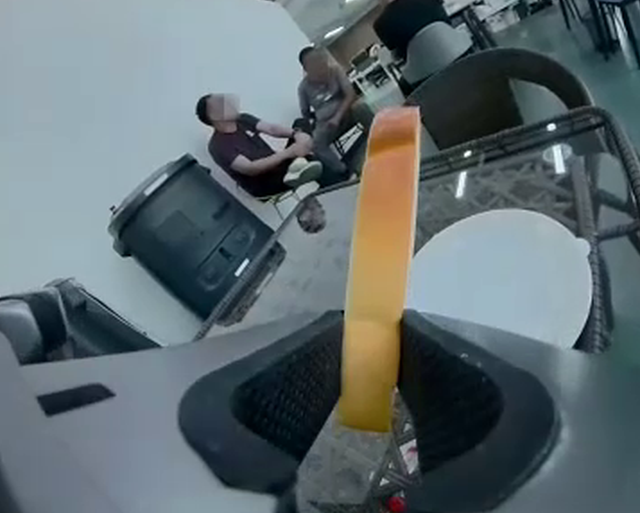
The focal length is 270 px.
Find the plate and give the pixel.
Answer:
(511, 278)

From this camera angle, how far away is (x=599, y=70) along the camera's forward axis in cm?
82.0

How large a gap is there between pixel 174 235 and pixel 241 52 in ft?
6.58

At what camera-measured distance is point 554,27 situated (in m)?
1.44

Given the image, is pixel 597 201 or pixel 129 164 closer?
pixel 597 201

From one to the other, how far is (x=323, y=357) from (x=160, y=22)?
2849mm

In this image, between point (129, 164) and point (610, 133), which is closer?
point (610, 133)

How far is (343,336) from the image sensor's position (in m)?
0.11

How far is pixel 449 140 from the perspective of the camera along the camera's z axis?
26.17 inches

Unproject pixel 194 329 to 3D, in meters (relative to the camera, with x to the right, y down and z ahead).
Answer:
(-0.764, 0.462, 1.686)

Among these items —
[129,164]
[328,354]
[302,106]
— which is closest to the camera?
[328,354]

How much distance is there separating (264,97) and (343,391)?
2646mm

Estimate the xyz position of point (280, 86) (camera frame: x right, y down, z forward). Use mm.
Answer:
(-444, -1621, 2336)

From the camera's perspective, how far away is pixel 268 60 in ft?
7.44

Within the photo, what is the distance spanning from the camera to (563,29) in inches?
51.37

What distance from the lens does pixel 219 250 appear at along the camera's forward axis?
1314 millimetres

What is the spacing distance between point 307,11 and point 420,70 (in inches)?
178.51

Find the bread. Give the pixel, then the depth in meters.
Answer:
(379, 243), 0.106 meters

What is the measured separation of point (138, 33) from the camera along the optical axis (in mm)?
1561
